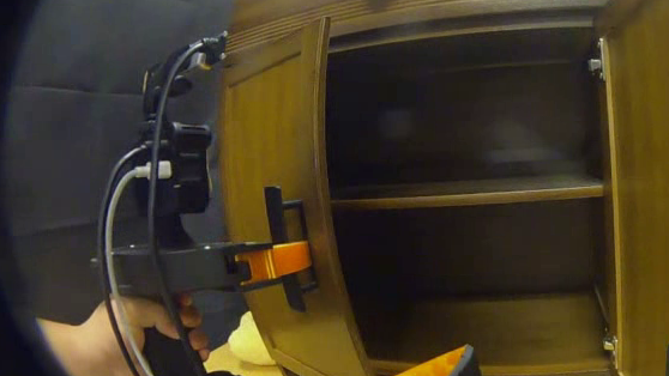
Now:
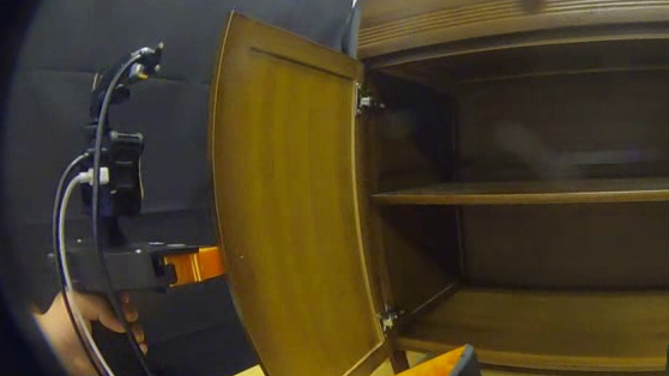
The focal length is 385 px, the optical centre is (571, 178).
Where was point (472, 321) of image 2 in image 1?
[358, 333]
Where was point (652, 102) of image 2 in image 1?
[524, 98]
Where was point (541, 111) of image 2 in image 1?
[412, 112]
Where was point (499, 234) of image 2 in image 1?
[380, 241]
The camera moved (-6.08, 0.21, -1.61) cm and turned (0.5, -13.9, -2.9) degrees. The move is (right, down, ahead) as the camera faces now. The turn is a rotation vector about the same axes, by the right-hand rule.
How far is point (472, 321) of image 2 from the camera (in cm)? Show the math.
Same point in image 1: (358, 333)
Lens distortion: too large to triangulate
Estimated depth ≈ 59.9 cm
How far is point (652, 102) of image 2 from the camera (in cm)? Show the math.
Same point in image 1: (524, 98)
Lens distortion: too large to triangulate
Estimated depth ≈ 68.3 cm
